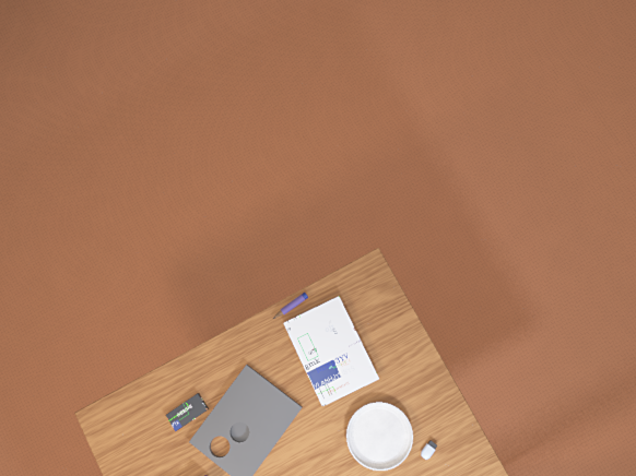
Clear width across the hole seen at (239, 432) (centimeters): 3.9
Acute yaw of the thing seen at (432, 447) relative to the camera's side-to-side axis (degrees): 53
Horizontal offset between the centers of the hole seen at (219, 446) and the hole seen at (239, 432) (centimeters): 4.9
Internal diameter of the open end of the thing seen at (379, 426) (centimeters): 12.5
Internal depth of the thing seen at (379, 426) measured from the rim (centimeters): 1.4
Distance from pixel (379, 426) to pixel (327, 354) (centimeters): 17.7
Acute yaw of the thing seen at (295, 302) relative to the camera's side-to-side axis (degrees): 35
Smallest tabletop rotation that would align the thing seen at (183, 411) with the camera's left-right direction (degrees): 34
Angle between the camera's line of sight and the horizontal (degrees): 79
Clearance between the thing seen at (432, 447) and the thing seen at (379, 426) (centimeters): 2.4
